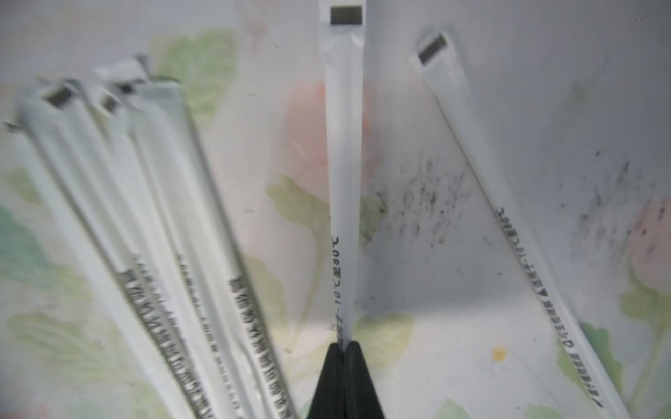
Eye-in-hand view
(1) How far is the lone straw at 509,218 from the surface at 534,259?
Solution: 0.9 in
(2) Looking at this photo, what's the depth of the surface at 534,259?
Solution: 4.3 in
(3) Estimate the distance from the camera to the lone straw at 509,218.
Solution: 4.2 in
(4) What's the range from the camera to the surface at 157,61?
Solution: 3.9 in
